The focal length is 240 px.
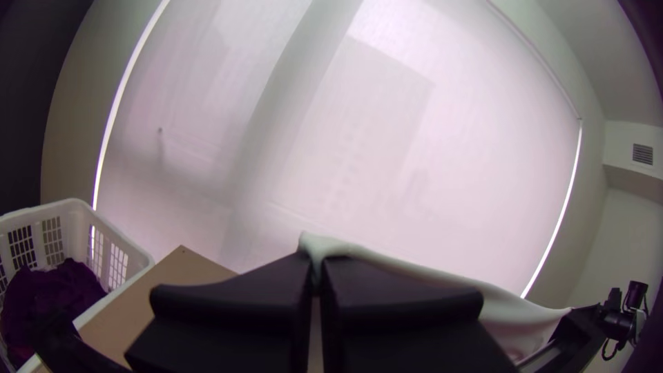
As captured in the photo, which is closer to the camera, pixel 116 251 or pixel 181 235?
pixel 116 251

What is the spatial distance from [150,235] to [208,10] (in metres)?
0.725

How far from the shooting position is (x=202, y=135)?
58.2 cm

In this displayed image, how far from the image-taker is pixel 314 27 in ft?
1.784

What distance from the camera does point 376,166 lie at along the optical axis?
2.042 feet

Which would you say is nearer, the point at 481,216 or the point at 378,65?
the point at 378,65

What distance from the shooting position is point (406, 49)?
56.2 centimetres

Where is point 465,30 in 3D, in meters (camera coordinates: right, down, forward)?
(0.504, -0.537, 0.543)

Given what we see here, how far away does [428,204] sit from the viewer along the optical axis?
2.131ft

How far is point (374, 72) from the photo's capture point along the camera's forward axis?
0.575 meters

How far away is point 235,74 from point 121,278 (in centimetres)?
65.4

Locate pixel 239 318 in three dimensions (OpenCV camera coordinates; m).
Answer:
(-0.014, 0.024, 0.038)

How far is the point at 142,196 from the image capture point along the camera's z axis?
0.597 meters

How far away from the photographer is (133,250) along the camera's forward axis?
47.4cm

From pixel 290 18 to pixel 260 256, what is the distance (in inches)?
26.86

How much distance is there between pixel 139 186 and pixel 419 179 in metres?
0.840

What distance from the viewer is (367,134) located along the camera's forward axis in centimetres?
60.6

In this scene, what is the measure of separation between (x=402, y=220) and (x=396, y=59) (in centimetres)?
46.3

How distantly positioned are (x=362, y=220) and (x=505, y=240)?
624 millimetres

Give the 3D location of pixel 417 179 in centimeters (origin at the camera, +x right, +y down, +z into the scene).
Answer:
(29.2, -3.1, 63.5)
